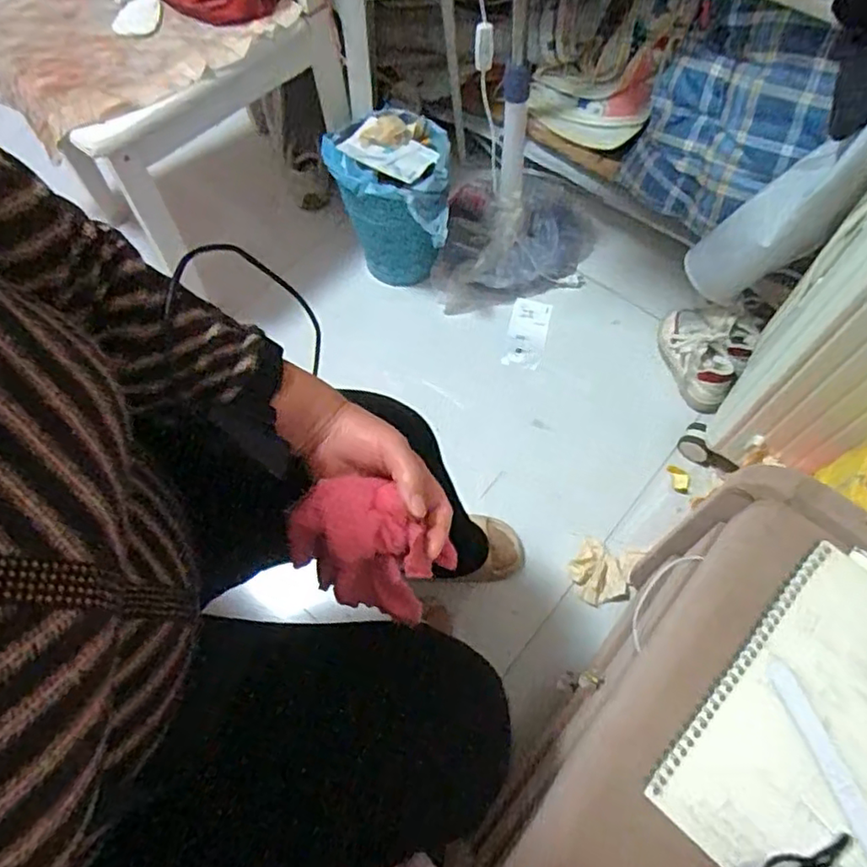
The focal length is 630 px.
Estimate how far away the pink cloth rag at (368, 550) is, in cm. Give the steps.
Edges: (355, 474), (355, 607)
Real size ~ 9.8 cm
Size in the image = 607 - 474 = 133 px
Depth = focal length * real size / size in the image = 630 * 9.8 / 133 = 46.4 cm
